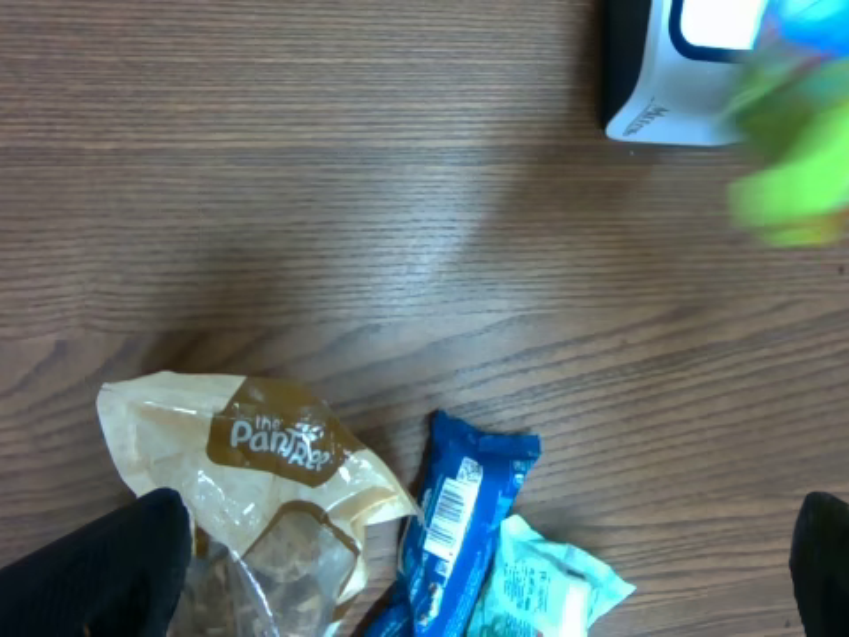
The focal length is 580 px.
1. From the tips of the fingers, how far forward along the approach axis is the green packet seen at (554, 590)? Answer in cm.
About 12.5 centimetres
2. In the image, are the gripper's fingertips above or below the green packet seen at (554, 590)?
Above
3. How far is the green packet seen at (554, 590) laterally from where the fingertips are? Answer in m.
Right 0.035 metres
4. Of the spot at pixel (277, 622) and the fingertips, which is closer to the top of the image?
The fingertips
